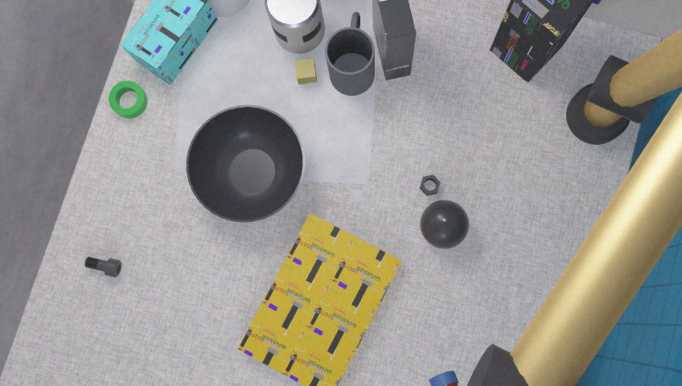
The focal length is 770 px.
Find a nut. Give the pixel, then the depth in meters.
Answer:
(433,179), 1.084 meters

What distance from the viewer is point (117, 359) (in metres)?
1.075

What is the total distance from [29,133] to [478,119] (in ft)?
2.811

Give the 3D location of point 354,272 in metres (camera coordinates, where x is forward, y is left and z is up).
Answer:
(1.057, -0.018, -0.108)

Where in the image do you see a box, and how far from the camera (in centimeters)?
(394, 36), 95.3 centimeters

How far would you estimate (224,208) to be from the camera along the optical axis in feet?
3.508

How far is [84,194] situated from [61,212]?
0.138 ft

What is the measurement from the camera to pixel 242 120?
108.5cm

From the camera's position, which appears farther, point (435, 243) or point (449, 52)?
point (449, 52)

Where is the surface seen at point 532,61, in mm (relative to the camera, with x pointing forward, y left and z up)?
(1037, -257, 176)

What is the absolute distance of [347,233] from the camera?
3.495ft

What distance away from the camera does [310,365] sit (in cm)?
103.9

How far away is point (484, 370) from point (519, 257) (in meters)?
0.556

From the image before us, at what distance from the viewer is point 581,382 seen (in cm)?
108.1

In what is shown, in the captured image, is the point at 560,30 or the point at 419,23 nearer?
the point at 560,30

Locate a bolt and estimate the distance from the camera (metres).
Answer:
[104,265], 1.076 metres

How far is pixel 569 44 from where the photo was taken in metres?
1.117

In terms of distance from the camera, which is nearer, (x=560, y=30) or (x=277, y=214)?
(x=560, y=30)

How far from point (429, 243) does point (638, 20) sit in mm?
1060

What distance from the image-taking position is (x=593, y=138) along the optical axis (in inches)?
41.79
